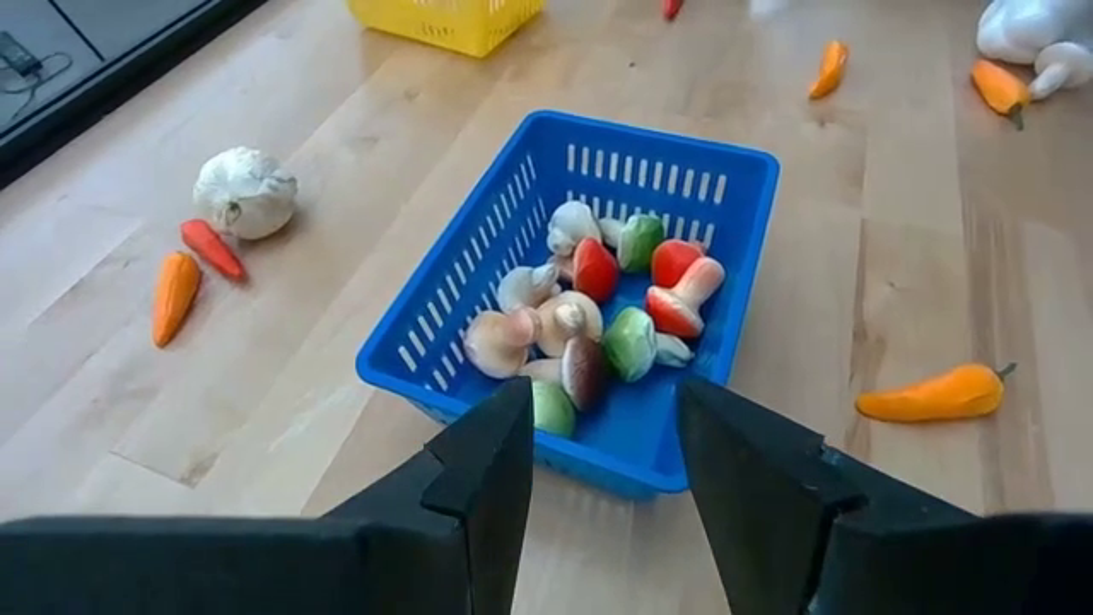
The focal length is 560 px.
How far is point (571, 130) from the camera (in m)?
0.253
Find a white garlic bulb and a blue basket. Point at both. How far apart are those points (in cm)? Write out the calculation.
White garlic bulb: pixel (245, 188), depth ≈ 27.3 cm
Blue basket: pixel (701, 181), depth ≈ 24.5 cm
Difference in the image plane ≈ 21.9 cm
Depth difference = 27.3 - 24.5 = 2.8 cm
Straight-line distance = sqrt(difference in the image plane^2 + depth difference^2) = sqrt(21.9^2 + 2.8^2) = 22.1 cm
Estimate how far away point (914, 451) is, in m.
0.208
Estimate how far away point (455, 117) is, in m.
0.358
